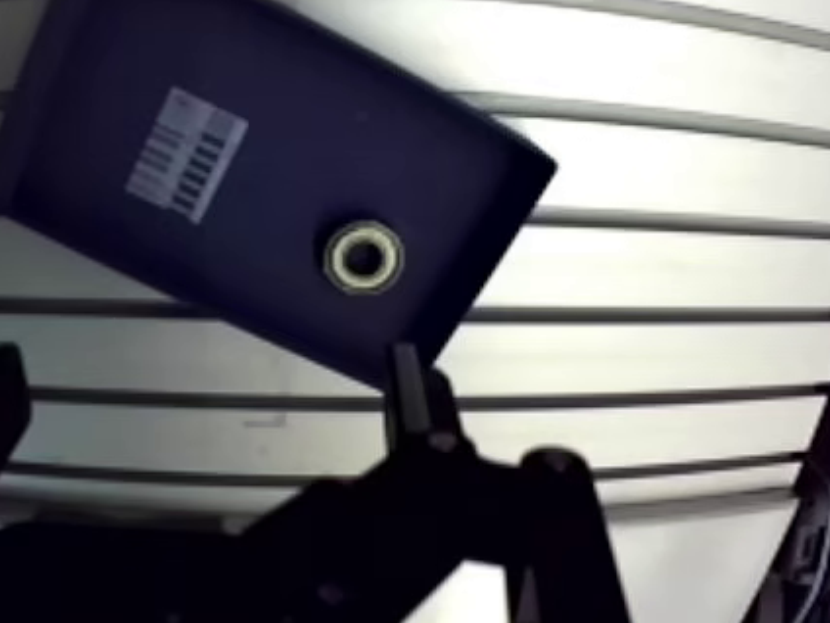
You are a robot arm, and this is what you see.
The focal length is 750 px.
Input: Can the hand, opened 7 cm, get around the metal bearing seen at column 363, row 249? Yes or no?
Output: yes
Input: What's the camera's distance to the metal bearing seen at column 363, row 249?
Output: 13 in
